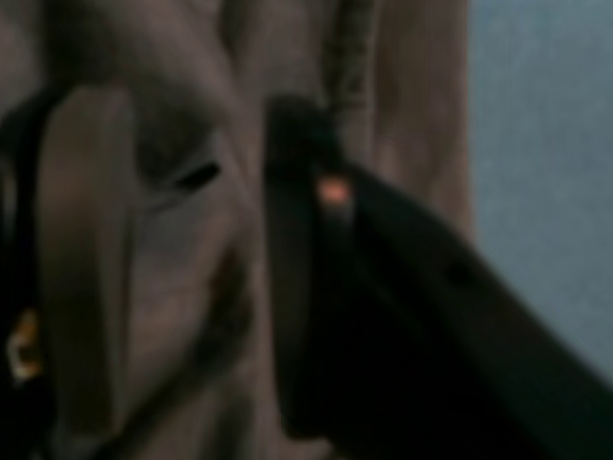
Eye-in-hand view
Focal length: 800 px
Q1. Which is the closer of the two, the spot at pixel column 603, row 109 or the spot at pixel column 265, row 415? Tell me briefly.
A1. Looks like the spot at pixel column 265, row 415.

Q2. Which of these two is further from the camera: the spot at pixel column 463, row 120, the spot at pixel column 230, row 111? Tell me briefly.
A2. The spot at pixel column 463, row 120 is the more distant one.

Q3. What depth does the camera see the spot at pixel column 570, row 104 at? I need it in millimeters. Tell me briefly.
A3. 190 mm from the camera.

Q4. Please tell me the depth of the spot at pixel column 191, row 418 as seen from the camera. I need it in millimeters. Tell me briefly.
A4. Close to 155 mm.

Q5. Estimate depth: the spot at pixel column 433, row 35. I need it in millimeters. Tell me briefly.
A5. Maybe 173 mm.

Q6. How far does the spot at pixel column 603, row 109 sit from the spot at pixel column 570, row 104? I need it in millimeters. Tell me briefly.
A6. It comes to 8 mm.

